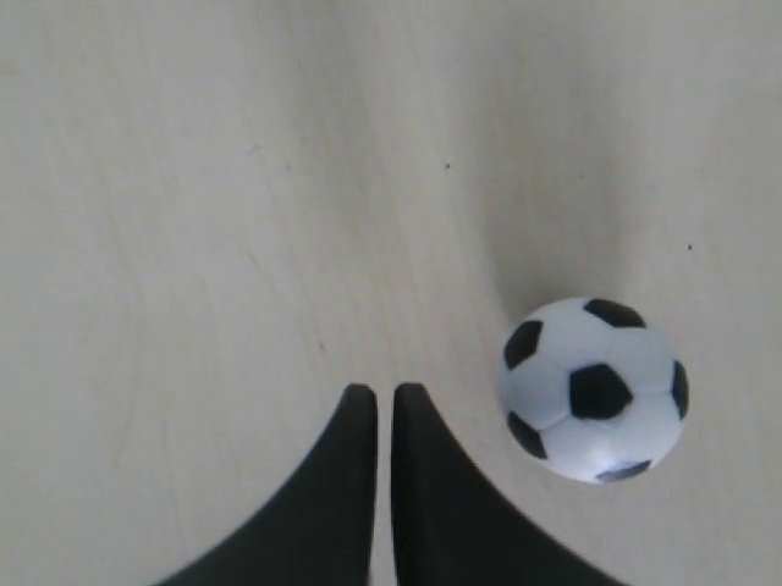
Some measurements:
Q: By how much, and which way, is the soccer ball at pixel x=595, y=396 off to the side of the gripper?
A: Approximately 1.4 inches to the right.
